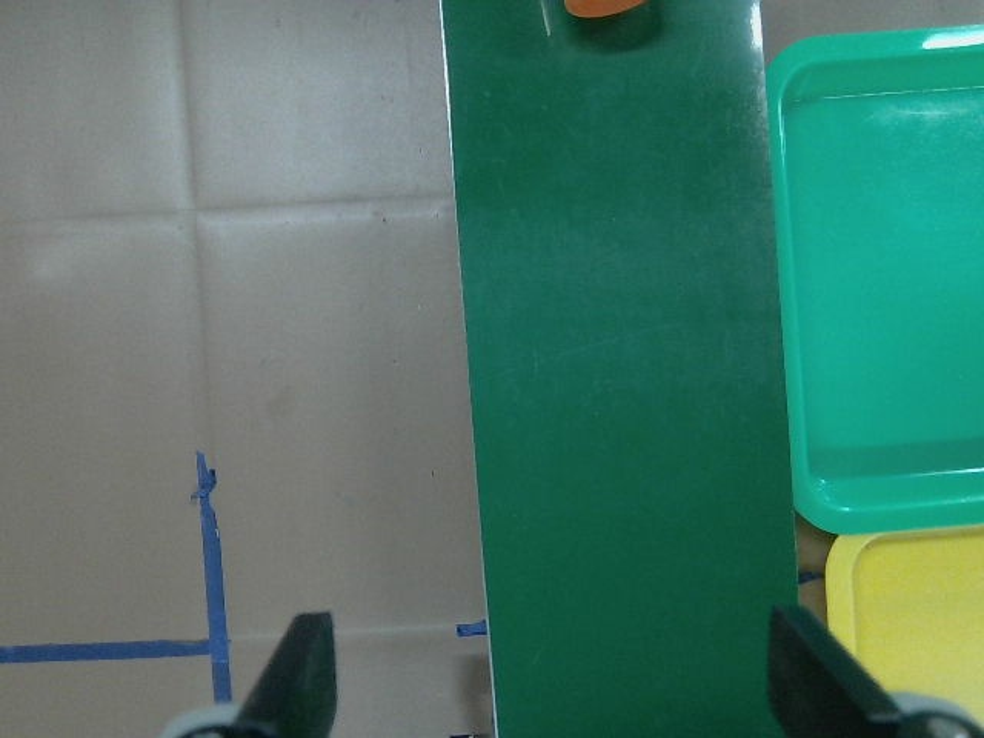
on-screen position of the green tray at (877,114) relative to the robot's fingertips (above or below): above
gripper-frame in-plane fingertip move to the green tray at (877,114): 20.2 centimetres to the right, then 17.9 centimetres up
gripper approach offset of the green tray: 25.5 centimetres
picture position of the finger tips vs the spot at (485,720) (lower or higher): higher
